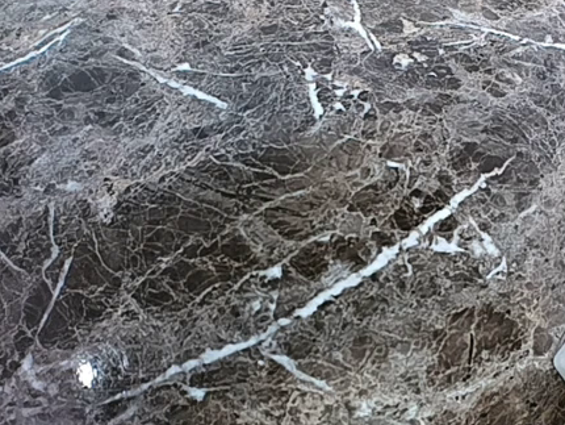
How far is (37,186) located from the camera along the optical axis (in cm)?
23.1

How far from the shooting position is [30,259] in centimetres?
21.6

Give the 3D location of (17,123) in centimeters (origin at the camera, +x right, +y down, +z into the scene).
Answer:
(-16.5, -5.5, 24.4)

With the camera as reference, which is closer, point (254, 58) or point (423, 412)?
point (423, 412)

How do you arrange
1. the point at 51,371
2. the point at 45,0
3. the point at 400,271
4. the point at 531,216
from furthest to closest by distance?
the point at 45,0 → the point at 531,216 → the point at 400,271 → the point at 51,371

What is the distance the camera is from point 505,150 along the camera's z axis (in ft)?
0.882

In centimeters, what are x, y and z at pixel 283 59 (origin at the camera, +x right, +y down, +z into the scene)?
(-0.1, -9.7, 27.6)

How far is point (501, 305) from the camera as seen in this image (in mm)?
230

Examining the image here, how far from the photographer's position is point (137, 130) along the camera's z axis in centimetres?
24.8

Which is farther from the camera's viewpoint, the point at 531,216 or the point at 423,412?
the point at 531,216

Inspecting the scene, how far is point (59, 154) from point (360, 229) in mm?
176

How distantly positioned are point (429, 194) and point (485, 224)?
39mm

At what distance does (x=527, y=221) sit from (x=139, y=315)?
230mm

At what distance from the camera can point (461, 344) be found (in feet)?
0.722

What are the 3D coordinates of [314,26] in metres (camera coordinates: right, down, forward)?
(0.020, -0.126, 0.290)

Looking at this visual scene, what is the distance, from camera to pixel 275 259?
228 mm

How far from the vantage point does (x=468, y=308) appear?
228mm

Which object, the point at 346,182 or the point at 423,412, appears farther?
the point at 346,182

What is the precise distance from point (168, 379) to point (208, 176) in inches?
4.23

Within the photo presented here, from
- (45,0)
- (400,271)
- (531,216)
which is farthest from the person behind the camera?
(45,0)

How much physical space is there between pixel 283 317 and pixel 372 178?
9.3 centimetres

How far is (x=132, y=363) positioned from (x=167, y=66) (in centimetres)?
17.5

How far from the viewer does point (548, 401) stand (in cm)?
21.0
